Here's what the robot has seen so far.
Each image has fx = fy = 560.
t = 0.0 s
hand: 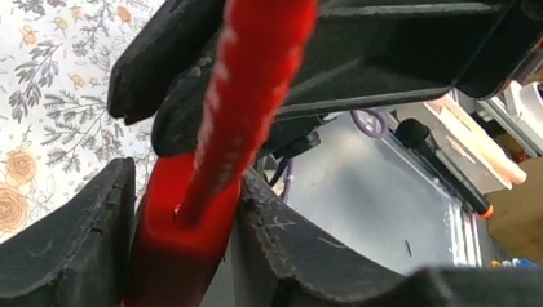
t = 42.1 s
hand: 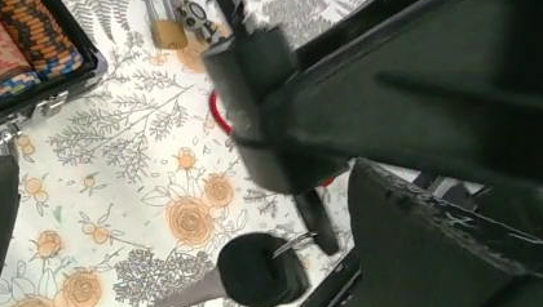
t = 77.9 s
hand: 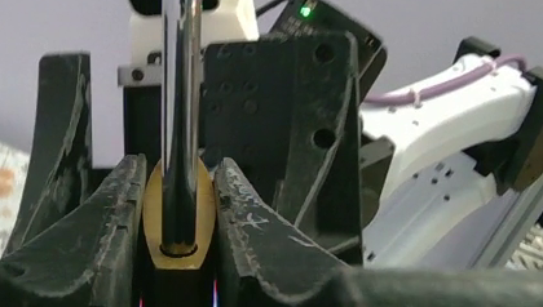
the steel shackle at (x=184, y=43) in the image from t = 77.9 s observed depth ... 4 in
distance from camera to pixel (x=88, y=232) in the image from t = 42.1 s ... 16 in
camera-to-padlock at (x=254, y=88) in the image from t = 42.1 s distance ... 6 in
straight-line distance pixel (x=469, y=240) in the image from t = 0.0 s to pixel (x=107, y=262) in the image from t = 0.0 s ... 39 in
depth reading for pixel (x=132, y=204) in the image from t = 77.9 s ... 4 in
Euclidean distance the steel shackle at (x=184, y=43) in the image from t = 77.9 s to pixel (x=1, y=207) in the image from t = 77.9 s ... 27 in
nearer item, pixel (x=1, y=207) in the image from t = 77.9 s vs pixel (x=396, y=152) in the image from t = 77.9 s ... Pixel (x=396, y=152) in the image from t = 77.9 s
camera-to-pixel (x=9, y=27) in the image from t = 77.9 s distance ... 31 in
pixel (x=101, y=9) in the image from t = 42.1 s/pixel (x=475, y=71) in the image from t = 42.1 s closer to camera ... Pixel (x=475, y=71) in the image from t = 42.1 s
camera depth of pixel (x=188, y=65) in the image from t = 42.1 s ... 20 in
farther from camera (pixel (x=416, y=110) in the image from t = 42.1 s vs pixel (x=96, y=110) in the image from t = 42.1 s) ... Pixel (x=96, y=110) in the image from t = 42.1 s
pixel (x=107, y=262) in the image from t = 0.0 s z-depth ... 4 in
